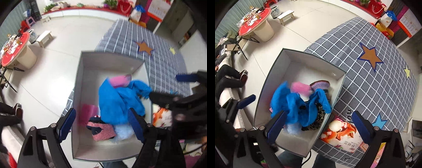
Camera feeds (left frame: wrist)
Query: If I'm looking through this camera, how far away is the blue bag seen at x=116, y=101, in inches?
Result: 6.2 inches
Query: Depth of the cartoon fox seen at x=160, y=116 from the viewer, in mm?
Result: 201 millimeters
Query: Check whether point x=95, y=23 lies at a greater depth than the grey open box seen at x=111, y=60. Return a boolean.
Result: true
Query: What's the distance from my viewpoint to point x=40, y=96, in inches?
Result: 29.9 inches
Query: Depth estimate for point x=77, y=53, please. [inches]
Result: 38.0 inches
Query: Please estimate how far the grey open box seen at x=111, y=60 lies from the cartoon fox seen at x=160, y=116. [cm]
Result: 25.2 centimeters
